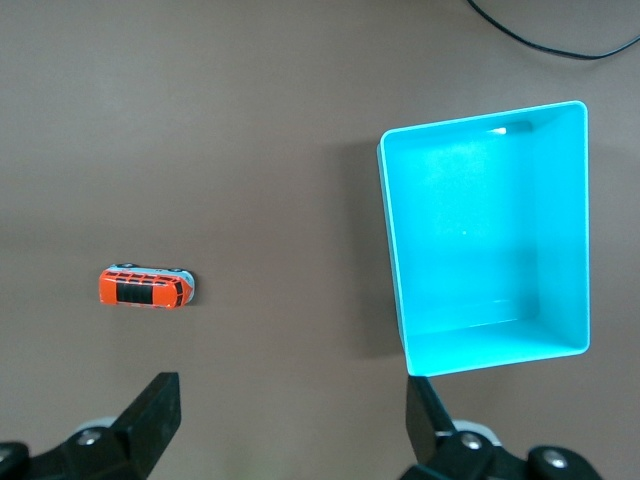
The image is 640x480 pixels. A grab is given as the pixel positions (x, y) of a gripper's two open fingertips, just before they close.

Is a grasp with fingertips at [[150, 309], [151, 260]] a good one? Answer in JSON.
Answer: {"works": true}

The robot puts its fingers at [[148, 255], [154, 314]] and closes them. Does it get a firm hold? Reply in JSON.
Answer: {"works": true}

